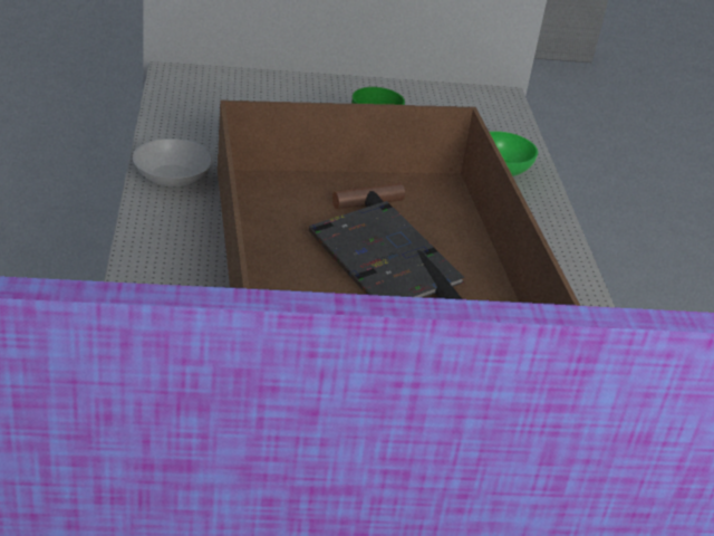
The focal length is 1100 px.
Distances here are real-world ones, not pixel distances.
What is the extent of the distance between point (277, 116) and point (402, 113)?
0.638 feet

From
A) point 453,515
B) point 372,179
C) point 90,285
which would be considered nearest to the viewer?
point 90,285

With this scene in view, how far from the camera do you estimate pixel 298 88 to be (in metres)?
1.98

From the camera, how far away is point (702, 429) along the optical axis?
684 mm

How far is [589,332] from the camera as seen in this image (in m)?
0.63

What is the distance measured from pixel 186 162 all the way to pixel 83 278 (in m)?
0.86

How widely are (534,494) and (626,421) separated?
7.9 centimetres

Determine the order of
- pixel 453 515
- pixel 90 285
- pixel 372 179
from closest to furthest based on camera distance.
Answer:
pixel 90 285 → pixel 453 515 → pixel 372 179

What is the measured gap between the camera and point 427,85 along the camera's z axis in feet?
6.73

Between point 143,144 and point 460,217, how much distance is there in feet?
1.64

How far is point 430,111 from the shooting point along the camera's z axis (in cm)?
170.9

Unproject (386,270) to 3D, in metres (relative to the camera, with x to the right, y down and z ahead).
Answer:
(0.040, 0.004, 1.501)

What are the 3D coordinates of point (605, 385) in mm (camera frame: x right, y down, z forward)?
(148, 70, 657)

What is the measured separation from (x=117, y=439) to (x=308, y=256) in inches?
35.34

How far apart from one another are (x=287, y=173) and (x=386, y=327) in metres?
1.12

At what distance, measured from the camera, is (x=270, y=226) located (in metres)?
1.59

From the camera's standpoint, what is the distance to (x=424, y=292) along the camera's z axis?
4.833ft

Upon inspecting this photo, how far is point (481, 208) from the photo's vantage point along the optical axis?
1676 millimetres

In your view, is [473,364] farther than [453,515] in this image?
No

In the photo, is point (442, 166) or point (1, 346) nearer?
point (1, 346)

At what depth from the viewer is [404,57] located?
6.682 ft

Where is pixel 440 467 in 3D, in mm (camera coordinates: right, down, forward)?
(52, 125, 688)
